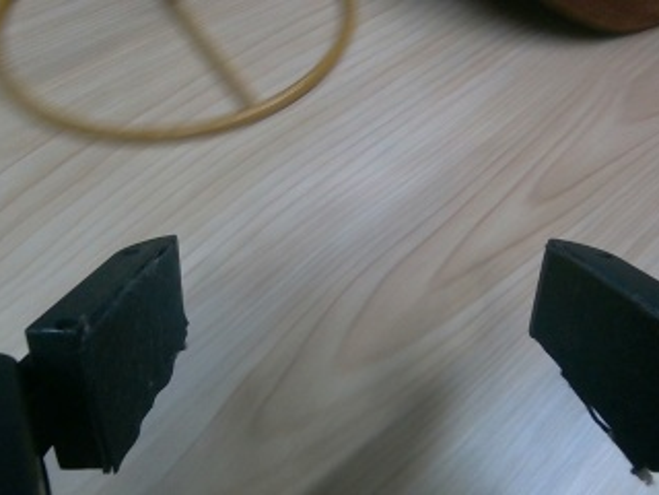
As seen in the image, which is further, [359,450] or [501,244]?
[501,244]

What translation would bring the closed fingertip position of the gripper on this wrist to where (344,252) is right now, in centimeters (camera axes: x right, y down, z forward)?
(-0.2, -0.6, 3.2)

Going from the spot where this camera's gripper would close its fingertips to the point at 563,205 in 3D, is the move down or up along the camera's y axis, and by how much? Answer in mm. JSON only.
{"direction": "up", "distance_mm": 22}

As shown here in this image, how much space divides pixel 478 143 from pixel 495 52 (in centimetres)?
5.6

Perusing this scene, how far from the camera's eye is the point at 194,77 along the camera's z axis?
0.185 meters

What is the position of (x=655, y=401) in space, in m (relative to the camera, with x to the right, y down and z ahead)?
(0.049, 0.023, 0.068)

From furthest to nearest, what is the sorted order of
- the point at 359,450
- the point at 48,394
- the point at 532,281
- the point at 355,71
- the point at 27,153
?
the point at 355,71
the point at 27,153
the point at 532,281
the point at 359,450
the point at 48,394

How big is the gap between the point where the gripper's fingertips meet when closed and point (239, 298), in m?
0.042

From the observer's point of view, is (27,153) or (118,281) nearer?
(118,281)

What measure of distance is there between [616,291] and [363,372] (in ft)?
0.229

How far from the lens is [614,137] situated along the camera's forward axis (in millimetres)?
174

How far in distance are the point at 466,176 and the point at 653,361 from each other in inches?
4.08

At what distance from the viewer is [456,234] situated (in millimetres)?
150

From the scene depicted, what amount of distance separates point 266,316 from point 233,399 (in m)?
0.025

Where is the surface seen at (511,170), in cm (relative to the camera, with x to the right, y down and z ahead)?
(6.6, -2.8, 16.4)

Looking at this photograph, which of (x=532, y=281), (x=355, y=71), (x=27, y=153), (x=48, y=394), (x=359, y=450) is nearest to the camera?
(x=48, y=394)

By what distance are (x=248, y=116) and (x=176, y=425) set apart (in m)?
0.112

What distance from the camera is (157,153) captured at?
0.540 feet

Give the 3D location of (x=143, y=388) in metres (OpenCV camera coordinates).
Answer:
(-0.033, 0.025, 0.078)

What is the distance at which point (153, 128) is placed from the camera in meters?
0.169

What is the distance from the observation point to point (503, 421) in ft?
0.395

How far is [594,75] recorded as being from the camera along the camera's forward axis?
191 millimetres

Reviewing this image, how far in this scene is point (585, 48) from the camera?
200mm

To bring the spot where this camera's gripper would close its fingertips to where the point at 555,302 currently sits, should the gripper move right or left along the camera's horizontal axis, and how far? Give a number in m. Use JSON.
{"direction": "right", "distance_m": 0.039}

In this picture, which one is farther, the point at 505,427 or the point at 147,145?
the point at 147,145

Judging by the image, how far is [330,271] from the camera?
0.467 feet

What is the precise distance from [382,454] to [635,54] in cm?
20.1
